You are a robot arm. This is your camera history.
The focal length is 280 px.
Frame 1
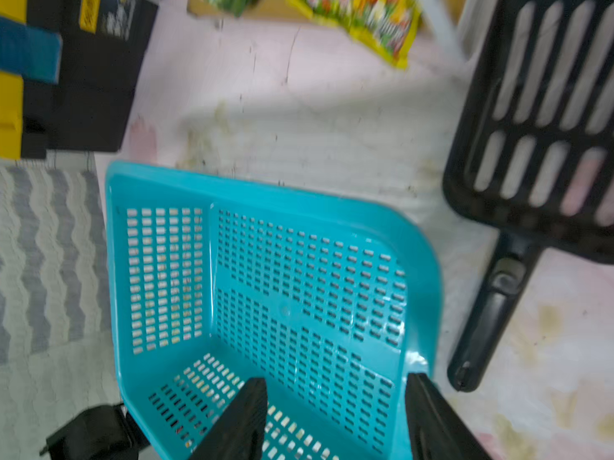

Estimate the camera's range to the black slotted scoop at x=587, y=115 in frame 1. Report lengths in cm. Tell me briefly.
Looks like 13.4 cm.
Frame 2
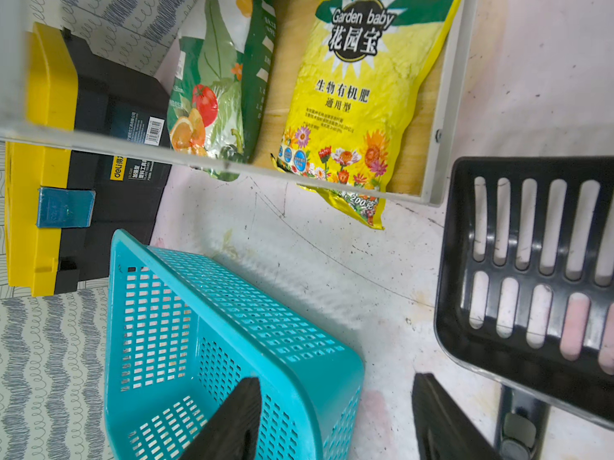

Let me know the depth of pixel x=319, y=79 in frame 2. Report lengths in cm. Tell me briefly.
Roughly 19.3 cm from the viewpoint.
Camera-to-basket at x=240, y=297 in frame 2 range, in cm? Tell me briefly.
Roughly 27.9 cm from the viewpoint.
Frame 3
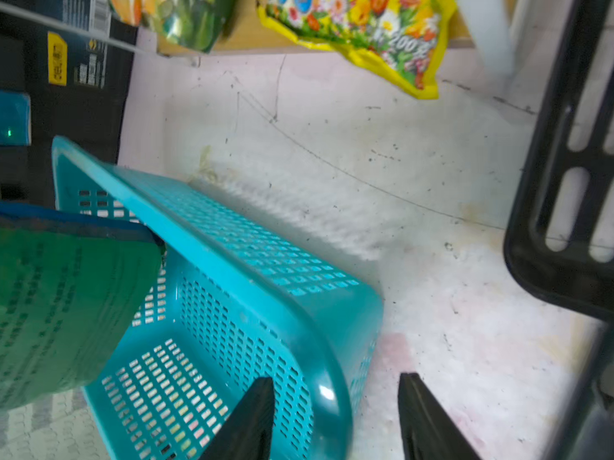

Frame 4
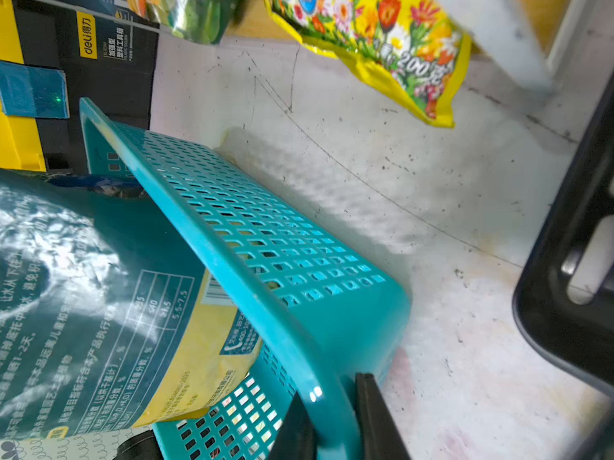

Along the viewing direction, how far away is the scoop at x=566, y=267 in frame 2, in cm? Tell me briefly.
Depth: 13.9 cm.
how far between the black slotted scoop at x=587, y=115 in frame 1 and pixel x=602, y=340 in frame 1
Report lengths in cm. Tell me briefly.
Approximately 11.6 cm.
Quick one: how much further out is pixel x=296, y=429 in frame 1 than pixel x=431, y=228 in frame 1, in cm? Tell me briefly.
7.7 cm behind.
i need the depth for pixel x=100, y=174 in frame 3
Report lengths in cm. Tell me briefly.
Somewhere near 19.7 cm.
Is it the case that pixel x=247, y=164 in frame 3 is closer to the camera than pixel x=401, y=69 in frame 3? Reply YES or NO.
NO
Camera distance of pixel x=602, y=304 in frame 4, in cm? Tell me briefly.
Close to 9.8 cm.
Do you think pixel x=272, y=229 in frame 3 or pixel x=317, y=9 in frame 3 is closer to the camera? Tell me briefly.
Pixel x=317, y=9 in frame 3 is closer to the camera.
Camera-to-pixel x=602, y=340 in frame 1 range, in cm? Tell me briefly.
Pixel x=602, y=340 in frame 1 sits about 14.0 cm away.
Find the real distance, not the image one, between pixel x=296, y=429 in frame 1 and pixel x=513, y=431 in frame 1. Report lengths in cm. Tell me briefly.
Around 18.8 cm.
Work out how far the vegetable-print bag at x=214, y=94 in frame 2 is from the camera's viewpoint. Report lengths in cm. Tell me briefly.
It's roughly 23.2 cm from the lens.
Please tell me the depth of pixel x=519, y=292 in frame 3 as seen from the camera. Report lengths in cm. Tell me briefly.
It's roughly 13.2 cm from the lens.
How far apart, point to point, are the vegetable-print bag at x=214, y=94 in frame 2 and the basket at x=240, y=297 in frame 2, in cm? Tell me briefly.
My estimate is 16.9 cm.
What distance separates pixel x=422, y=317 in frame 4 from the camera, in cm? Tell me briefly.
About 16.1 cm from the camera.
